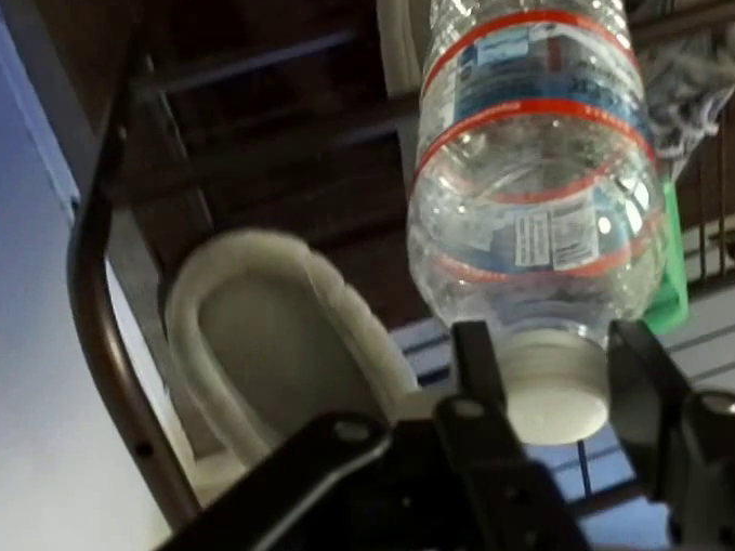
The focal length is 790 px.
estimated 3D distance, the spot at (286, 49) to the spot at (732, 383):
126 cm
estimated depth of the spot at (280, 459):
11 cm
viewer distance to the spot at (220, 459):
183 cm
